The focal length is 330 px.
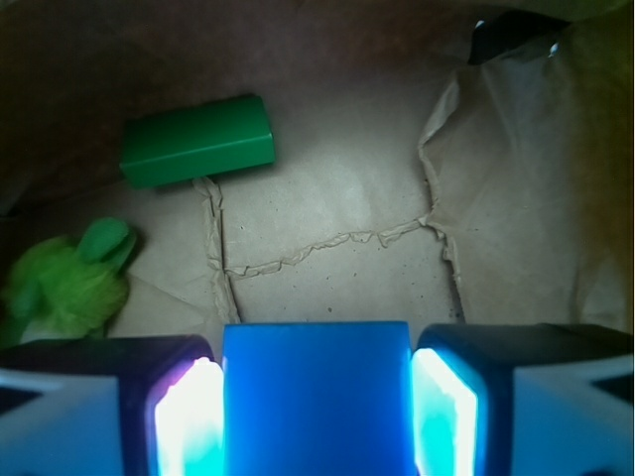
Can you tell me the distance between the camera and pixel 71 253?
0.13 meters

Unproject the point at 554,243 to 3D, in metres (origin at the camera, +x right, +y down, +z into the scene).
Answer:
(0.126, 0.001, 0.155)

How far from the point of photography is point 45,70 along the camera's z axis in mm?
100

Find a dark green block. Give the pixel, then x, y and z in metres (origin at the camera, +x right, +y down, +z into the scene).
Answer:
(198,140), at (-0.043, -0.043, 0.137)

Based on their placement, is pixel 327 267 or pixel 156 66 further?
pixel 327 267

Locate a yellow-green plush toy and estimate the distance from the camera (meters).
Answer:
[70, 282], 0.126 meters

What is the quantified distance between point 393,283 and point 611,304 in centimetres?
10.2

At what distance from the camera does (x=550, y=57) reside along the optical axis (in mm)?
128

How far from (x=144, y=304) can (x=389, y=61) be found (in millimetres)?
168

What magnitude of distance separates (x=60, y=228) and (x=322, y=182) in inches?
5.24

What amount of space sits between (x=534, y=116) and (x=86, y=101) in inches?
7.66

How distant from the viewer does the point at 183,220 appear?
0.16 meters

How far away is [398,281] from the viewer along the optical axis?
6.37 inches

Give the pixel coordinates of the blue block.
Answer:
[317,397]

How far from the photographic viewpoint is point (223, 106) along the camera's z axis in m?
0.15

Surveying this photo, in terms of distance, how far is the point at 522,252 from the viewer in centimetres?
15.8

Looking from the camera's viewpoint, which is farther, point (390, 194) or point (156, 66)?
point (390, 194)

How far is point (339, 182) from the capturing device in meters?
0.17

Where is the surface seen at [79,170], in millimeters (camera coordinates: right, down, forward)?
(-107, -35, 152)
